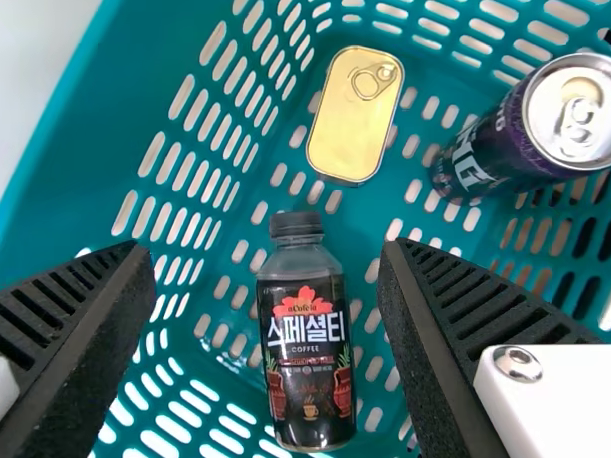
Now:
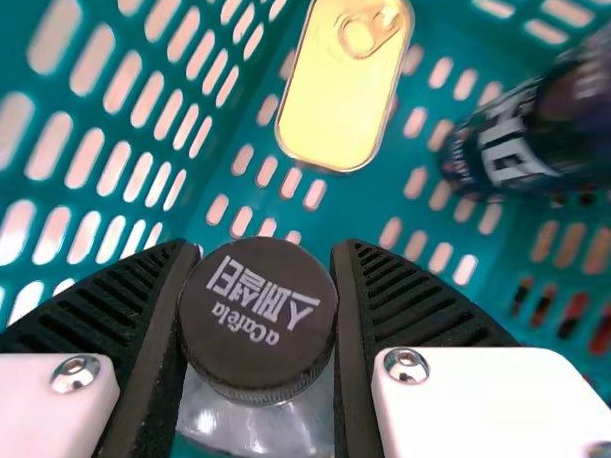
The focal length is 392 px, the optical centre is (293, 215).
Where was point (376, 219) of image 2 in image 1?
[382, 219]
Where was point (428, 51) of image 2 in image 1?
[420, 92]
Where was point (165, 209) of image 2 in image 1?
[224, 210]
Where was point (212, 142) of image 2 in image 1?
[257, 161]
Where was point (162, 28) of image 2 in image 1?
[234, 85]
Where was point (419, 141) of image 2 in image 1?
[415, 159]
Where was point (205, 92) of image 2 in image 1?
[255, 125]
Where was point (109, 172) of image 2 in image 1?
[195, 181]
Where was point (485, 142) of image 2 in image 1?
[455, 159]
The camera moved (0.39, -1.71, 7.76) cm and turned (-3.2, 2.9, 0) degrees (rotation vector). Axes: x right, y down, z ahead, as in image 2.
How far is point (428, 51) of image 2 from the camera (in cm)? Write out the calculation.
Match in image 1: (420, 92)
Lens distortion: small
With the camera's turn undone = (420, 92) rotated by (3.2, -2.9, 0) degrees = (401, 70)
Shift in x = 401 − 428 = -27 px
Pixels from centre = 401 − 293 = 108 px
Depth = (focal length × move right − pixels from centre × move ahead) ÷ shift = (392 × 0.39 − 108 × 7.76) ÷ (-27) = (152.88 − 838.08) ÷ (-27) = -685.2 ÷ (-27) = 25.4 cm
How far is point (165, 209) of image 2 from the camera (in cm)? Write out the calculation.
Match in image 1: (224, 210)
Lens distortion: small
With the camera's turn undone = (224, 210) rotated by (3.2, -2.9, 0) degrees = (203, 188)
Shift in x = 203 − 165 = 38 px
Pixels from centre = 203 − 293 = -90 px
Depth = (focal length × move right − pixels from centre × move ahead) ÷ shift = (392 × 0.39 − (-90) × 7.76) ÷ 38 = (152.88 − (-698.4)) ÷ 38 = 851.28 ÷ 38 = 22.4 cm
